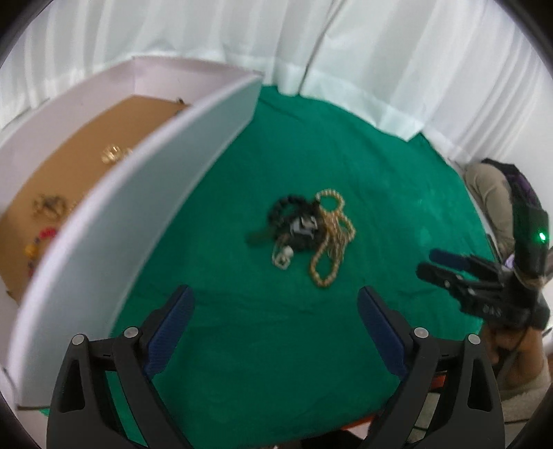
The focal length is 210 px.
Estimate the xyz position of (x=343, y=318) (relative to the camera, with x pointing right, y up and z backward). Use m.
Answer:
(0.068, -0.090, -0.188)

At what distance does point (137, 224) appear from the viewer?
0.141 m

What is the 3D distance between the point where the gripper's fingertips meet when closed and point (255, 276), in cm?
6.6

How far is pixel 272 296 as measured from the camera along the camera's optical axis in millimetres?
186

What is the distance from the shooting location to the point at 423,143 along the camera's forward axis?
653 millimetres

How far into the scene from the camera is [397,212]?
318 millimetres

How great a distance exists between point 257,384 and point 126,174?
17.9 cm

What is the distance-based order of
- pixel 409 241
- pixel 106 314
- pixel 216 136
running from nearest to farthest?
pixel 106 314 → pixel 216 136 → pixel 409 241

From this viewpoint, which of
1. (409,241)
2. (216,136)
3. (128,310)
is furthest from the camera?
(409,241)

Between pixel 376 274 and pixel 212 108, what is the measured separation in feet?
0.851

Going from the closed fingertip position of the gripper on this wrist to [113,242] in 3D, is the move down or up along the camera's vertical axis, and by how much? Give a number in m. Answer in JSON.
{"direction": "up", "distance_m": 0.025}

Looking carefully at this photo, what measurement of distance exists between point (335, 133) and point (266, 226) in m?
0.317

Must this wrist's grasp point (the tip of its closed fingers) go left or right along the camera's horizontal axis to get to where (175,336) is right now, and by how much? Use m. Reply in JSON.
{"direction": "left", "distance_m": 0.045}

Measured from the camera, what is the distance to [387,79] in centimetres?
43.9

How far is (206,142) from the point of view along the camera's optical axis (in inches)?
8.46

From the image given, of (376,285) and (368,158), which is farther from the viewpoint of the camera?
(368,158)

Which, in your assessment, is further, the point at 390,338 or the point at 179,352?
the point at 179,352

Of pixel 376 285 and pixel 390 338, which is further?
pixel 376 285

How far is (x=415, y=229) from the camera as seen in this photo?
1.014 ft

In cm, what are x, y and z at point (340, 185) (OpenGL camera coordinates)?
(10.2, 6.6, -31.5)

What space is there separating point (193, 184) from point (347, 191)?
0.720 feet

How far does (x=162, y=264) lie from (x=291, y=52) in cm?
55.4

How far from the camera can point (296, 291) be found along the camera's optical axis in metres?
0.195

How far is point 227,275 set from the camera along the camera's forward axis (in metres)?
0.187

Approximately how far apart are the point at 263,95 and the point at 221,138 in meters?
0.285

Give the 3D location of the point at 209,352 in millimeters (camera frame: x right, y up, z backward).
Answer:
(-51, -98, -141)

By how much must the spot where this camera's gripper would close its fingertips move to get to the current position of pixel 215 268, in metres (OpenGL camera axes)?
(-0.054, -0.002, -0.056)
